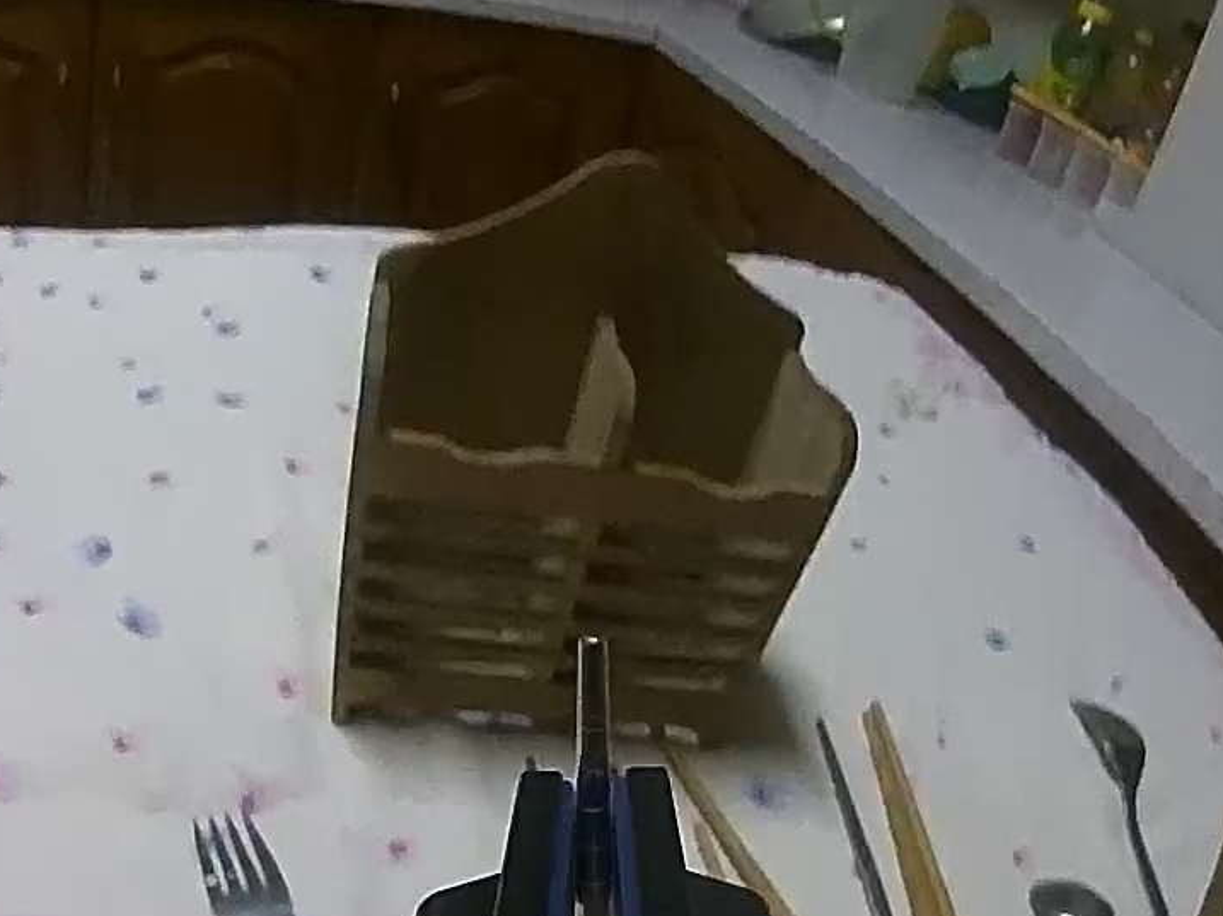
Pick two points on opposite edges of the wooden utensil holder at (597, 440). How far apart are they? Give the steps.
Physical size: about 14.7 cm
Edge pixels: (356, 429), (855, 458)
Size in pixels = sqrt((855 - 356)^2 + (458 - 429)^2) = 500 px
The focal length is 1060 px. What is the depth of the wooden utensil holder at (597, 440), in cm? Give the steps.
Depth = focal length * physical size / size in pixels = 1060 * 14.7 / 500 = 31.2 cm
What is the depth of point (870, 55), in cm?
122.3
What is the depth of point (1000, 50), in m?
1.402
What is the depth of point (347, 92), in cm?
123.1
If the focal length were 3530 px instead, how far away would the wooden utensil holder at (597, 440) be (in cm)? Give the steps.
Depth = focal length * physical size / size in pixels = 3530 * 14.7 / 500 = 103.8 cm
